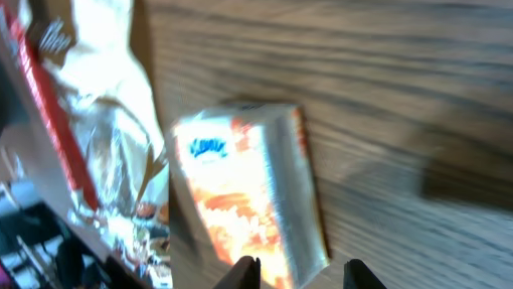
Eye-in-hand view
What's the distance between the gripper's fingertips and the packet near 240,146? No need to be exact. 0.05 meters
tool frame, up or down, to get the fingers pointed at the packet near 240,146 up
